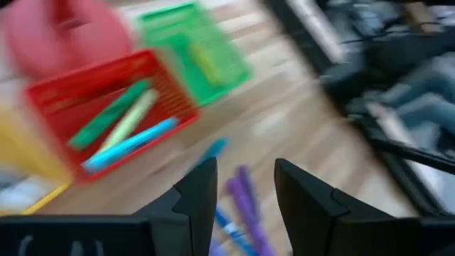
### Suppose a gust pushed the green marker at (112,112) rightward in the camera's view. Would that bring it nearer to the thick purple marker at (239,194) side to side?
yes

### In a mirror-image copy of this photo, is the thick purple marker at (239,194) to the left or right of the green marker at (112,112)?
left

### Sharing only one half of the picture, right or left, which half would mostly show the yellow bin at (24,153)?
left

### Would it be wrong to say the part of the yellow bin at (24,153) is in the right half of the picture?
yes

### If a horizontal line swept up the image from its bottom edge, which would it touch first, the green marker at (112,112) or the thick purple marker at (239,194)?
the thick purple marker

